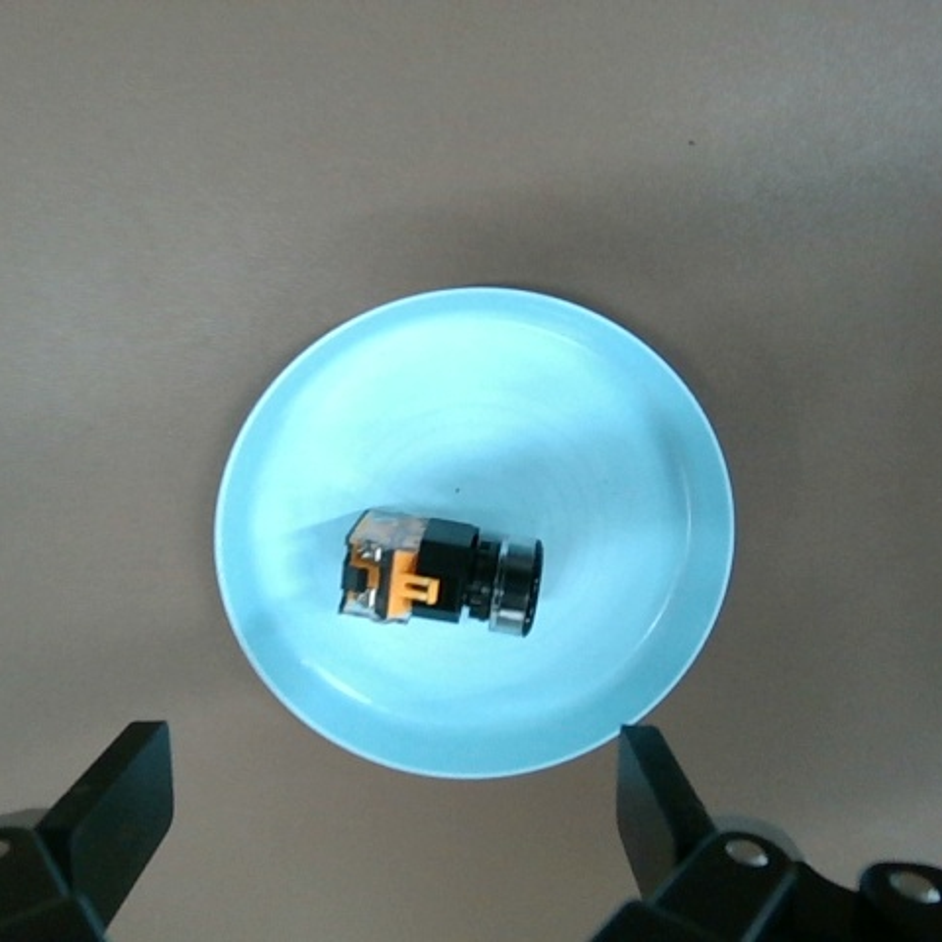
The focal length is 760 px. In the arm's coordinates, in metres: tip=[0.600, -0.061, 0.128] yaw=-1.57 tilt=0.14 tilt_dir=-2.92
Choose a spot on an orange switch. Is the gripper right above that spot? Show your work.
Orange switch: pixel (442, 579)
Going straight down, the gripper lands at: (402, 604)
Error right in the image ≈ 0.014 m
Error up in the image ≈ 0.009 m
Image right, in the arm's axes = (cos(yaw), sin(yaw)) = (cos(-1.57), sin(-1.57)) = (0.001, -1.000)
Image up, in the arm's axes = (-sin(yaw), cos(yaw)) = (1.000, 0.001)
Move = error right * image right + error up * image up = 0.014 * (0.001, -1.000) + 0.009 * (1.000, 0.001) = (0.009, -0.014) m
Goal = tip + move = (0.600, -0.061) + (0.009, -0.014) = (0.609, -0.075) m
Distance to move = sqrt(0.009^2 + (-0.014)^2) = 0.017 m
Lined up (within 0.02 m)? 0.017 < 0.02, so yes
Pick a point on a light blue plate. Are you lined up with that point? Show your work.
Light blue plate: pixel (593, 432)
Going straight down, the gripper lands at: (402, 604)
Error right in the image ≈ 0.070 m
Error up in the image ≈ 0.051 m
Image right, in the arm's axes = (cos(yaw), sin(yaw)) = (cos(-1.57), sin(-1.57)) = (0.001, -1.000)
Image up, in the arm's axes = (-sin(yaw), cos(yaw)) = (1.000, 0.001)
Move = error right * image right + error up * image up = 0.070 * (0.001, -1.000) + 0.051 * (1.000, 0.001) = (0.051, -0.070) m
Goal = tip + move = (0.600, -0.061) + (0.051, -0.070) = (0.651, -0.131) m
Distance to move = sqrt(0.051^2 + (-0.070)^2) = 0.087 m
Lined up (within 0.02 m)? 0.087 >= 0.02, so no
